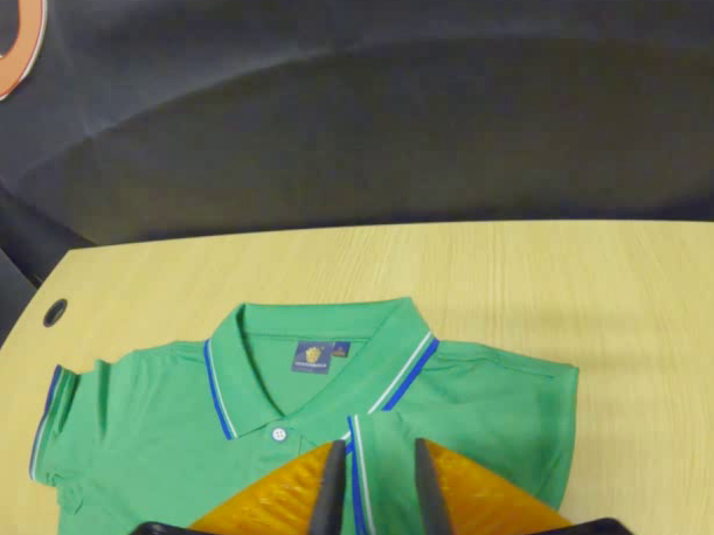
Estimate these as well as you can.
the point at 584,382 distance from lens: 18.9 cm
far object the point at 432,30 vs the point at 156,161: the point at 156,161
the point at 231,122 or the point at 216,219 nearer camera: the point at 231,122
